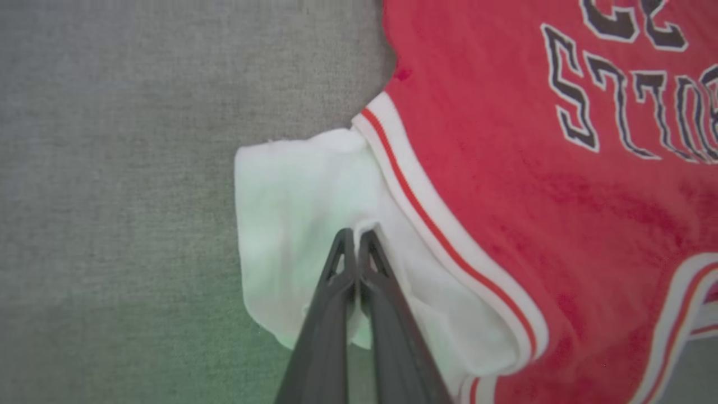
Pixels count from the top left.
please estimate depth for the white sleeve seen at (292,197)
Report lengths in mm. around 102 mm
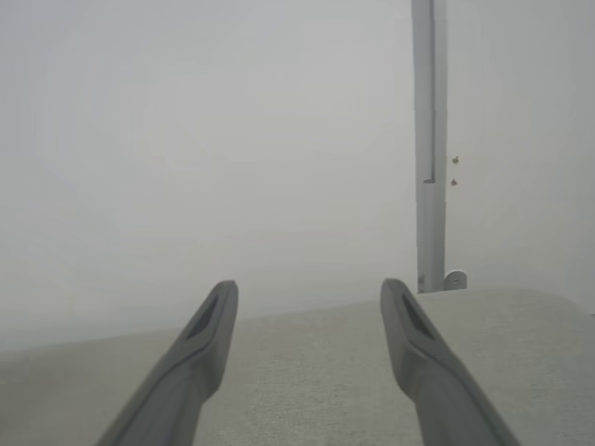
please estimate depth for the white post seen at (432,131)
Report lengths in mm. around 594 mm
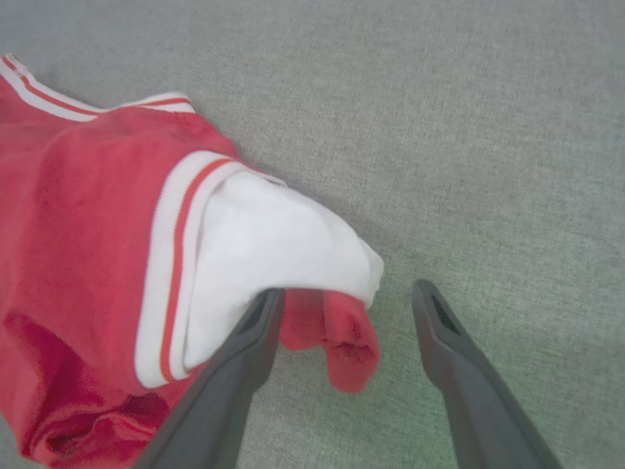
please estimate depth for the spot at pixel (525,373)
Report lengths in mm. around 124 mm
